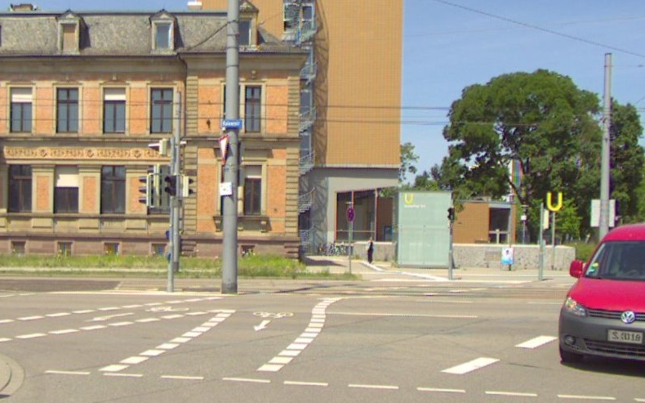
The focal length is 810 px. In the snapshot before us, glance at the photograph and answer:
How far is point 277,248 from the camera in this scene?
43.2m

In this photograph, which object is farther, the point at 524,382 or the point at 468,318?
the point at 468,318

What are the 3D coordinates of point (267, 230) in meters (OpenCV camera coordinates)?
(-2.94, 1.48, 43.18)

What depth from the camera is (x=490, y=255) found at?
5145cm

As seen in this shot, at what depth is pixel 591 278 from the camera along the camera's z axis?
11.4 metres

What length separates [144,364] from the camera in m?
9.74

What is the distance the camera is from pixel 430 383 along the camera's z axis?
29.8 ft

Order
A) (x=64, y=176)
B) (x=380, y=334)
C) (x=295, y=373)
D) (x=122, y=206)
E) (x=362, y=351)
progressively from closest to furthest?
(x=295, y=373)
(x=362, y=351)
(x=380, y=334)
(x=64, y=176)
(x=122, y=206)

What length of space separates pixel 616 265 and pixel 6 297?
12.7 meters

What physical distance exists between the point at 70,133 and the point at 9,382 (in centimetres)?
3626

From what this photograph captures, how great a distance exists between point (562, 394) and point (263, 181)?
35.2m

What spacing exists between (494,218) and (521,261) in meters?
34.7

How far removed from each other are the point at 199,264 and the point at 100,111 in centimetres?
1106

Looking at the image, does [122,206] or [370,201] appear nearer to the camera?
[122,206]

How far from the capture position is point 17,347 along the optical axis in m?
11.0

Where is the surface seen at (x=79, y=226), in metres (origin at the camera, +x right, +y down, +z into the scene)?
(-13.09, 1.19, 42.50)

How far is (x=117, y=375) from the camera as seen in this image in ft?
29.0

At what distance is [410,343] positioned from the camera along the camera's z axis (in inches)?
477

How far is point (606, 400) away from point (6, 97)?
39844 mm

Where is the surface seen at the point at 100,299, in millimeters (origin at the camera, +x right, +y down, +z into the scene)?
(-5073, 2154, 18105)

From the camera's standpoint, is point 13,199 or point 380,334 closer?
point 380,334

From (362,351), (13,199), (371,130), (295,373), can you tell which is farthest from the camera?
(371,130)

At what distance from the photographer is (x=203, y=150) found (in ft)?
141
